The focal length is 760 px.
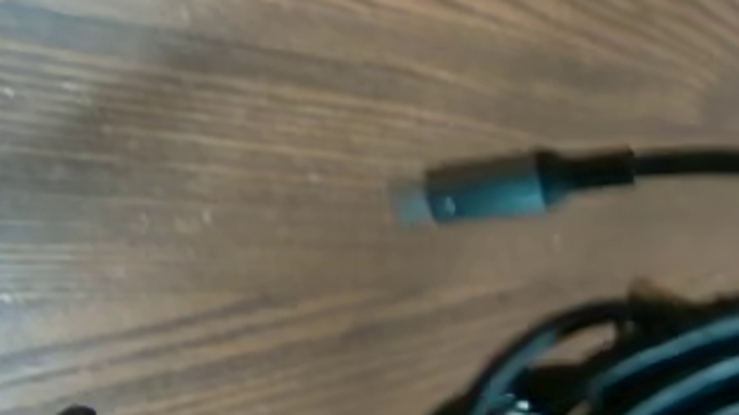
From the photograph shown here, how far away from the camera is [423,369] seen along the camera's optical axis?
0.356 metres

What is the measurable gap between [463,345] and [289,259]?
0.395 feet

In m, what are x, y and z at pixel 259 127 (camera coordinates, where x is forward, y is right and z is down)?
(0.256, -0.038, -0.027)

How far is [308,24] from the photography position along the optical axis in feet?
0.826

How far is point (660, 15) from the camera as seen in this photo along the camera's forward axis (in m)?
0.363

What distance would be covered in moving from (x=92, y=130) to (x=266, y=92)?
0.194 feet

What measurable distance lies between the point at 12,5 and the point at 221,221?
0.099 meters

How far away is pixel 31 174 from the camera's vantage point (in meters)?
0.215

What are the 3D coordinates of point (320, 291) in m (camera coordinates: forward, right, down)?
(0.300, -0.020, 0.033)

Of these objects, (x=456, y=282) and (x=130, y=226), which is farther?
(x=456, y=282)

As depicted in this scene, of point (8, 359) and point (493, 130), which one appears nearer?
point (8, 359)

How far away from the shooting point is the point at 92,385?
10.01 inches

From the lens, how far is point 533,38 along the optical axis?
1.045 ft

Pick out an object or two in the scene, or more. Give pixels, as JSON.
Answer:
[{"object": "coil", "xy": [726, 392]}]

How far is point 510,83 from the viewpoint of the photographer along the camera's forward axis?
320 millimetres

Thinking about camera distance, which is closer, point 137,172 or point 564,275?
point 137,172

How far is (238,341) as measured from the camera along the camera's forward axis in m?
0.285

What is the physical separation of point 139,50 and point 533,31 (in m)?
0.168
